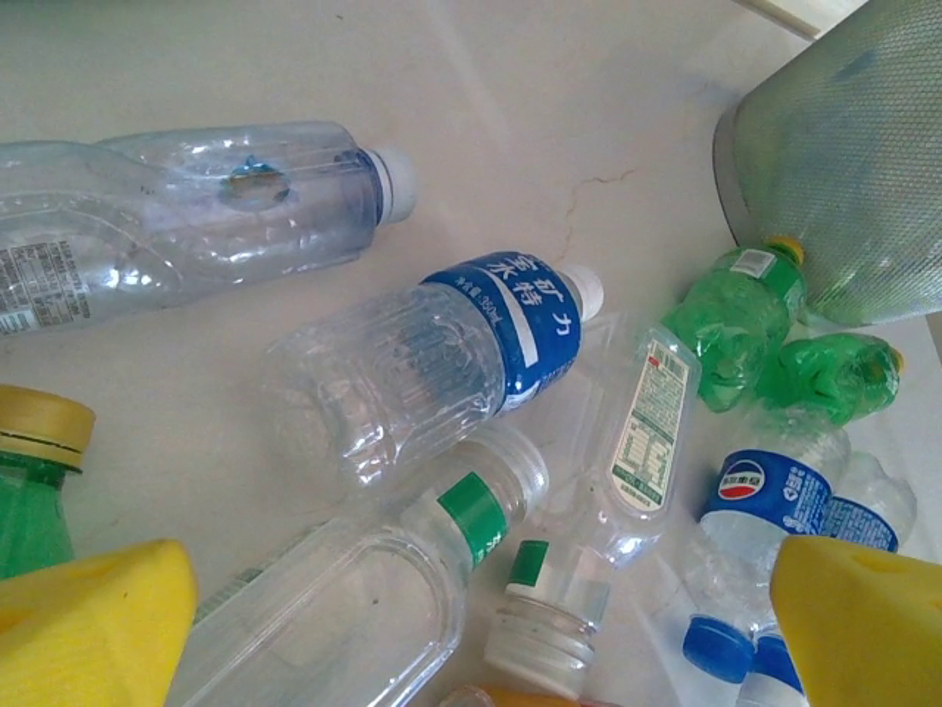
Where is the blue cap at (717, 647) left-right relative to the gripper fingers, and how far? 11.5 cm to the right
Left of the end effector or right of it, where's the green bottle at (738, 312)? Right
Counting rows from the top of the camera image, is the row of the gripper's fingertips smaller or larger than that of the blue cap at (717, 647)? Smaller
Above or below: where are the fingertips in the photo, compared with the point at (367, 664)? Above
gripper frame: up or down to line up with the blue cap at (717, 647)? Down
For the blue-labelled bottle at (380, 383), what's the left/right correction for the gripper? 3.1 cm to the left
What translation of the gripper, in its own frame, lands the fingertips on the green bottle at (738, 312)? 14.2 cm to the right, 4.5 cm down, 22.4 cm forward
